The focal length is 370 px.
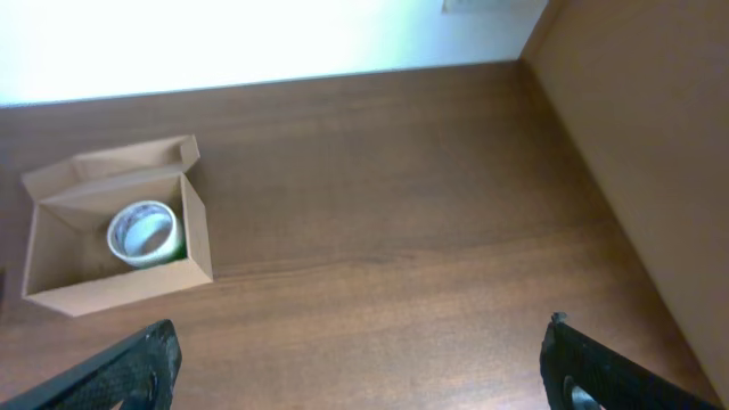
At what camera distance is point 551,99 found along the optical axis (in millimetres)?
776

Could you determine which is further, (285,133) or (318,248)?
(285,133)

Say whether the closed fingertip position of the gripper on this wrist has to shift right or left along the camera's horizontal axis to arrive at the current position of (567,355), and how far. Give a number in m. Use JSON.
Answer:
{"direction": "right", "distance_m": 0.047}

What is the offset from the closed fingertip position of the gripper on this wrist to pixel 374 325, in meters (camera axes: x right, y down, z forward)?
(0.019, 0.141, 0.440)

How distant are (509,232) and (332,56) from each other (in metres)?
0.48

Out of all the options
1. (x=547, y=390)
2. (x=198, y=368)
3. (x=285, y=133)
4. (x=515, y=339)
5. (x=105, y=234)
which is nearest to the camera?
(x=547, y=390)

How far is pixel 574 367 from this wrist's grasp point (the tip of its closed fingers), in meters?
0.05

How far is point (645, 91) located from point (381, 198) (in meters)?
0.45

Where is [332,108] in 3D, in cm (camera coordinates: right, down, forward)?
(-5.8, -18.8, 73.4)

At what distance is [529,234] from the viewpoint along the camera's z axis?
0.62 metres

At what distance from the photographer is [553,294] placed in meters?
0.57

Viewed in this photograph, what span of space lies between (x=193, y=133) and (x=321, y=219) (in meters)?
0.30

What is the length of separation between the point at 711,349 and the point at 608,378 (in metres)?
0.66

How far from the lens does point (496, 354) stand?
52.4 cm

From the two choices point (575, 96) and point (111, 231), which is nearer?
point (111, 231)

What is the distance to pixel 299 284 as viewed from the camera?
0.56 m

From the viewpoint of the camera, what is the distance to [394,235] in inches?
23.89

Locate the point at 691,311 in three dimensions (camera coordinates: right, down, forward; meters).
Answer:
(0.486, 0.158, 0.538)

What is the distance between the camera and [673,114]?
20.93 inches

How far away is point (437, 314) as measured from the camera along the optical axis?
1.794 ft

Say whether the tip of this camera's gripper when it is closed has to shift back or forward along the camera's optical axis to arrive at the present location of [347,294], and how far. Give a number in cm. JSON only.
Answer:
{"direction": "forward", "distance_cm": 46.0}

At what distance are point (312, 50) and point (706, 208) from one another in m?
0.68

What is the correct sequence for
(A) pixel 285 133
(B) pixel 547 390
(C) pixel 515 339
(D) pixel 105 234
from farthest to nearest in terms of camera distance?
(A) pixel 285 133 → (D) pixel 105 234 → (C) pixel 515 339 → (B) pixel 547 390

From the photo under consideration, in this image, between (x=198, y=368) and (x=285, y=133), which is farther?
(x=285, y=133)

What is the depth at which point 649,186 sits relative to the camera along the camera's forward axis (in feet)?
1.90

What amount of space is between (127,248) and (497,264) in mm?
556

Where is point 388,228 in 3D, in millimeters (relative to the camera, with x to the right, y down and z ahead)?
(46, 41, 612)
